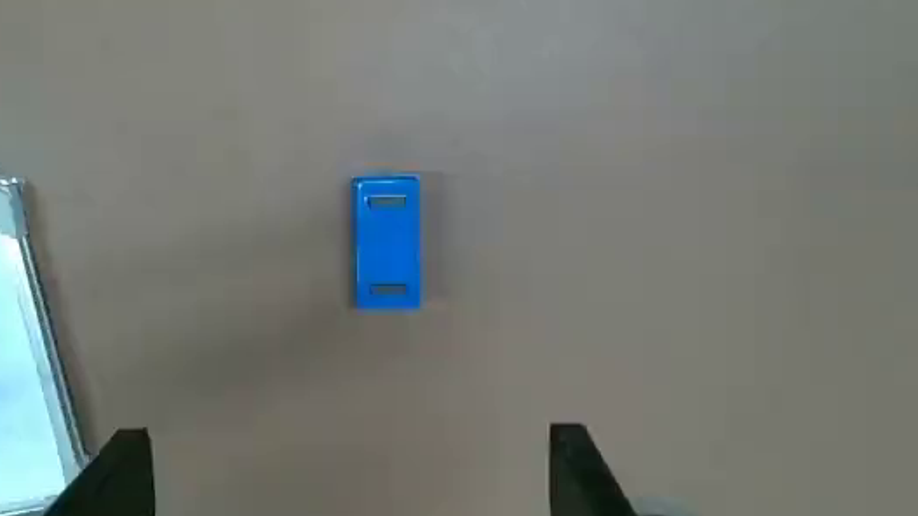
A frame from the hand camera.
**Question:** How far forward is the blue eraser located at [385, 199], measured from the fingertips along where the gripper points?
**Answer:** Close to 38.5 cm.

